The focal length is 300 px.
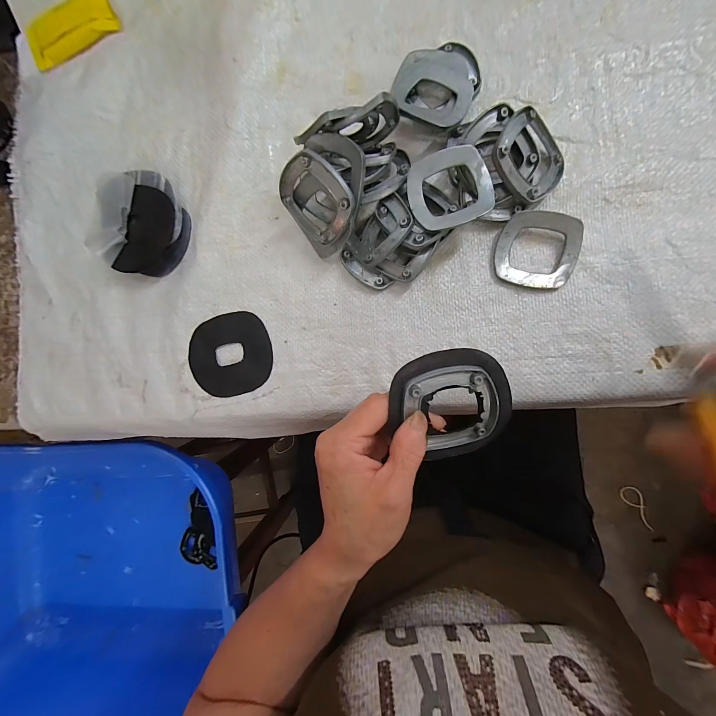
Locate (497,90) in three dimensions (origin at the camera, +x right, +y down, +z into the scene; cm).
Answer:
(11.8, -22.7, 25.8)

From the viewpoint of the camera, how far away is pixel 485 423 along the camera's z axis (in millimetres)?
203

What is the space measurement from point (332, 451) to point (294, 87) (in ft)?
1.07

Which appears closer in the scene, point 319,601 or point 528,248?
point 319,601

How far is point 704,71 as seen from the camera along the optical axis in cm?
23.4

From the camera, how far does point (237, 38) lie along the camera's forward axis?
0.934 ft

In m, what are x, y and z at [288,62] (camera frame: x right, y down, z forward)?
(-0.065, -0.274, 0.282)

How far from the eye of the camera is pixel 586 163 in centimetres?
24.5

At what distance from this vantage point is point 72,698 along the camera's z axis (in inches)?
22.83

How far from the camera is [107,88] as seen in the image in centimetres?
31.5

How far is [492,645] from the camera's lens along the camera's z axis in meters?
0.19

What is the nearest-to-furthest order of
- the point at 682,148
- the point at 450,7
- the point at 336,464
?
the point at 336,464 < the point at 682,148 < the point at 450,7

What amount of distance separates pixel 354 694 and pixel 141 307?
350 mm

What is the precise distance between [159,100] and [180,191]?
0.332ft

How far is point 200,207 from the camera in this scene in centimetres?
29.5

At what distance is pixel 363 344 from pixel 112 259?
256mm

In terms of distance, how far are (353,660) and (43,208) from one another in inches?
19.80

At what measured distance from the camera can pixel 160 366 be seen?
0.30 metres

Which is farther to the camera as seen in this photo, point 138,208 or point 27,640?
point 27,640

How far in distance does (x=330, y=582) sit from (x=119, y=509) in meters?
0.64

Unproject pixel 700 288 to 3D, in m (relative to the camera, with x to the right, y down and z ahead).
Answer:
(0.261, -0.053, 0.232)

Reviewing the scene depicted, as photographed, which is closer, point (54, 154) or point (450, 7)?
point (450, 7)

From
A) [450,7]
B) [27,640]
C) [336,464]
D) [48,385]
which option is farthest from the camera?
[27,640]
